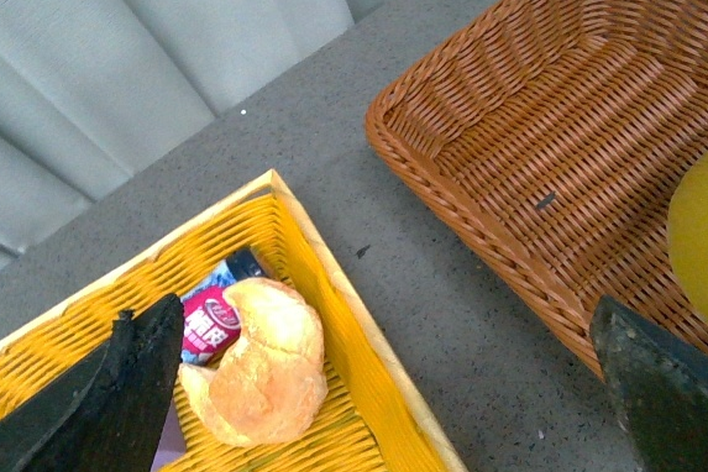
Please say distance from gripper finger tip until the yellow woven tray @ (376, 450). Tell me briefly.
The fingertips are 209 mm from the yellow woven tray @ (376, 450).
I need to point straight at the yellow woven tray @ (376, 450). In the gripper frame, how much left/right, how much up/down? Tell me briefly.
It's 13 mm to the right and 184 mm down.
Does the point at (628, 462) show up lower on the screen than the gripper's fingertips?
Yes.
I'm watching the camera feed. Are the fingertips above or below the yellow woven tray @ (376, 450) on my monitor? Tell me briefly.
The fingertips appear above the yellow woven tray @ (376, 450) in the shot.
